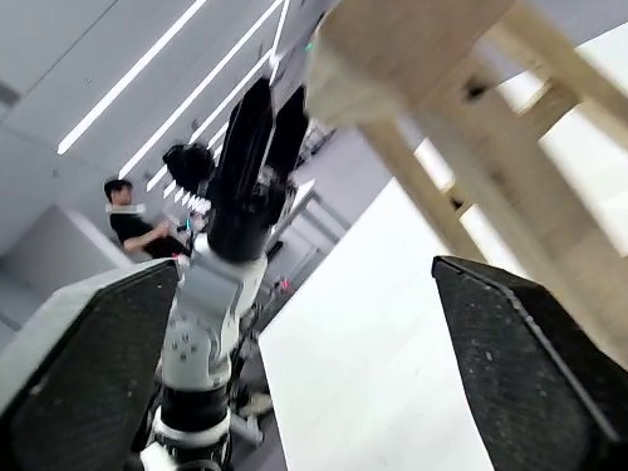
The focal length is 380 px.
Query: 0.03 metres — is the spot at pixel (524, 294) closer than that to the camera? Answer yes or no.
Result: No.
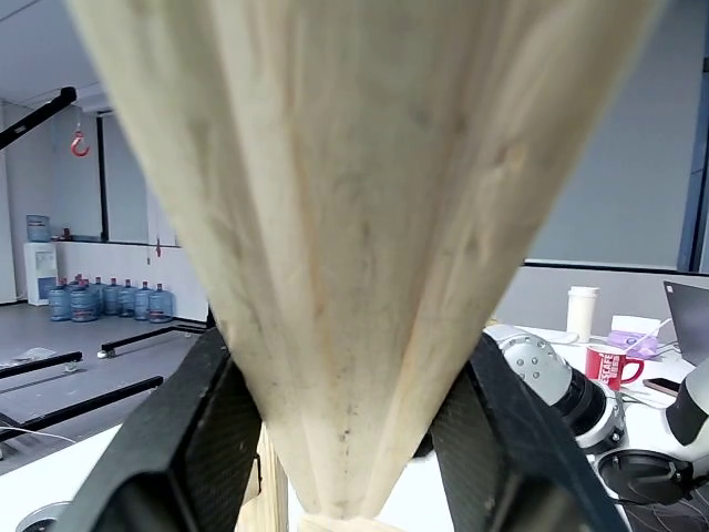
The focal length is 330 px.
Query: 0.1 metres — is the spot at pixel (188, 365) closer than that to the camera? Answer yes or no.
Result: Yes.
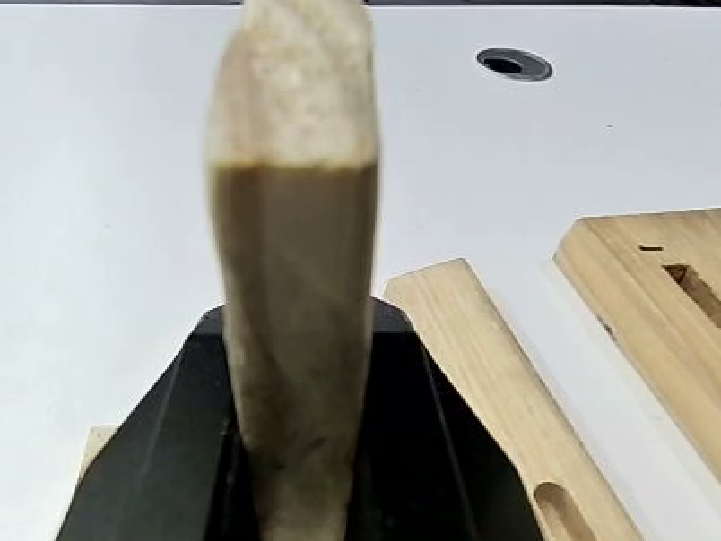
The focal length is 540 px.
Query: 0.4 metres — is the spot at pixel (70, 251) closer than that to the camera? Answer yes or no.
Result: Yes.
